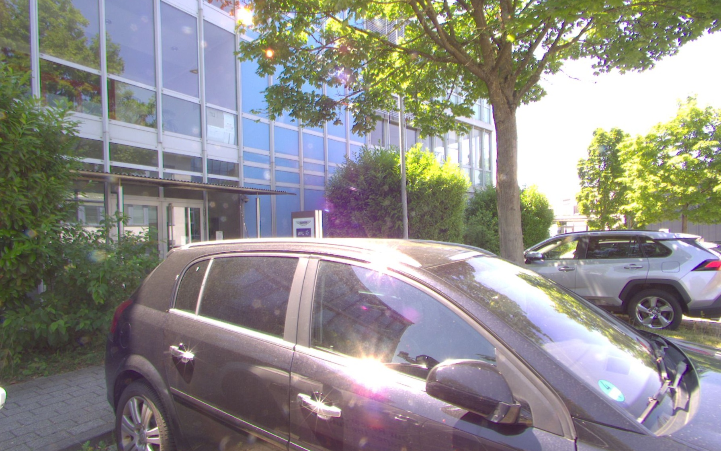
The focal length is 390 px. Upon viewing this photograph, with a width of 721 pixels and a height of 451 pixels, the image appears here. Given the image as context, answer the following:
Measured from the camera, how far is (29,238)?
4153mm

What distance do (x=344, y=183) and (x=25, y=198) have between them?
8.14 metres

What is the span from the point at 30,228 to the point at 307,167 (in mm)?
9719

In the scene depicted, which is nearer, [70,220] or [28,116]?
[28,116]

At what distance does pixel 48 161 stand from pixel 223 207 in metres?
7.23

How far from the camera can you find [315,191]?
45.7 feet

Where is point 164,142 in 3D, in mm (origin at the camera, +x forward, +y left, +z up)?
(9656, 4788, 1955)

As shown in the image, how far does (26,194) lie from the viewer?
4336 millimetres

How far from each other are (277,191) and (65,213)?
793cm

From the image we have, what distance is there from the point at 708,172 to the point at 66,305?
2482cm

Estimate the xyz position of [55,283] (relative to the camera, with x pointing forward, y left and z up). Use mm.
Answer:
(5559, 4357, -798)

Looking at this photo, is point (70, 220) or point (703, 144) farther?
point (703, 144)

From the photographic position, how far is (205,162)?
10.5 m

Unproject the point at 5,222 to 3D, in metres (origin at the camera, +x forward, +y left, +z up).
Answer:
(4.03, 3.68, 0.03)

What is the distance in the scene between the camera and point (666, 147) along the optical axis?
2024 cm

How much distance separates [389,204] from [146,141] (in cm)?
614

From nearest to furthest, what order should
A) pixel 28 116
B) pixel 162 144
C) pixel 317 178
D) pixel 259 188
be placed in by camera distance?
pixel 28 116 < pixel 162 144 < pixel 259 188 < pixel 317 178

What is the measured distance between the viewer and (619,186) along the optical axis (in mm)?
26427

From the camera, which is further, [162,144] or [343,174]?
[343,174]

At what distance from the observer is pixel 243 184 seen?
1150 centimetres

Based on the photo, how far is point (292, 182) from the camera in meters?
13.1

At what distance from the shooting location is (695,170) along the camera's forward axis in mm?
19397

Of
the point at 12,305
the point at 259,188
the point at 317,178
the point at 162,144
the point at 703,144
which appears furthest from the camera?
the point at 703,144
